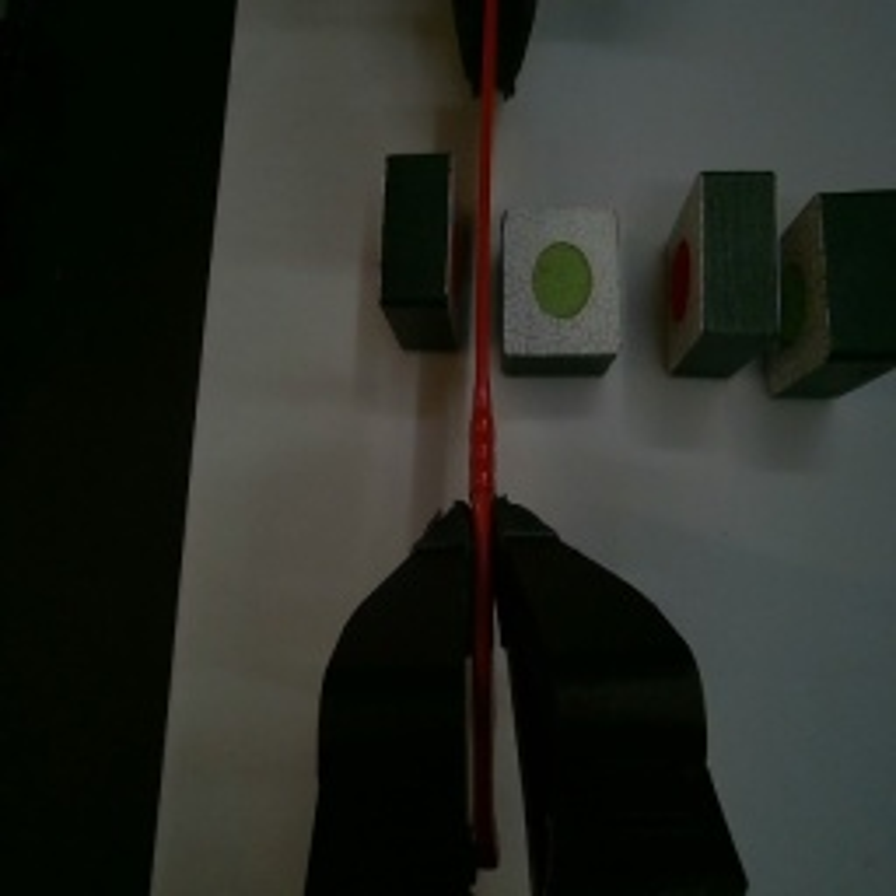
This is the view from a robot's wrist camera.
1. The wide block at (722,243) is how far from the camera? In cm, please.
12.6 centimetres
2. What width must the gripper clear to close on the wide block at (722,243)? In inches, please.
1.0 inches
